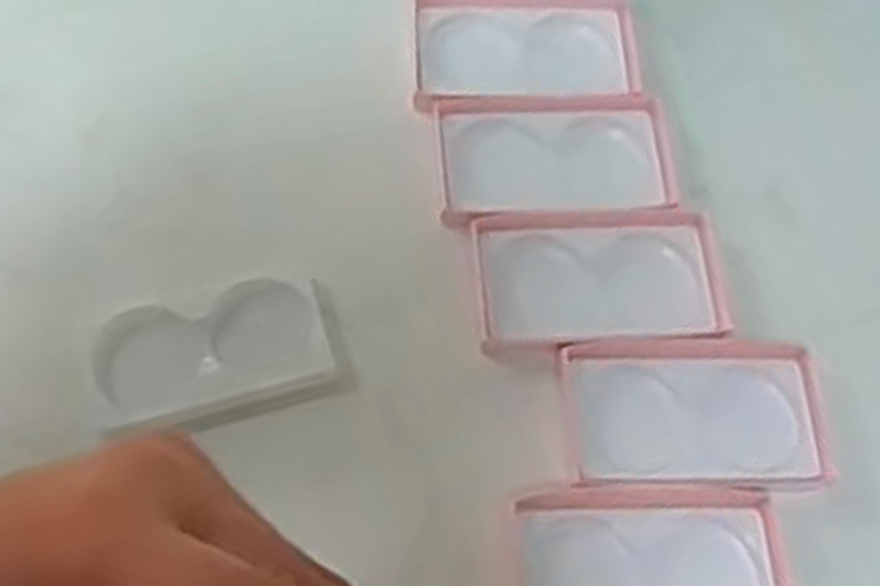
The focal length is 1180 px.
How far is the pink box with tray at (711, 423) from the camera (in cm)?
67.0
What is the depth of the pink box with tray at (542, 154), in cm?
74.3
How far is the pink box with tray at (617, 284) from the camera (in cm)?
70.6
